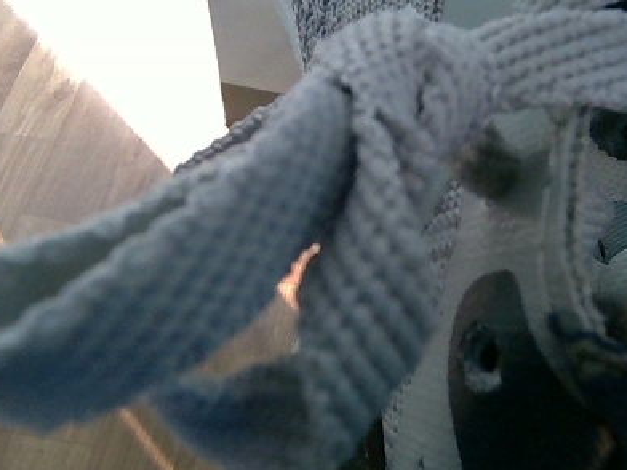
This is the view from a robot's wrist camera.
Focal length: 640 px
> Estimate depth: point <525, 261>.
Approx. 6.4 cm.
> Estimate depth: point <591, 82>.
Approx. 6.0 cm.
> Estimate depth: point <546, 290>.
Approx. 6.2 cm.
> Estimate depth: point <467, 55>.
Approx. 5.9 cm.
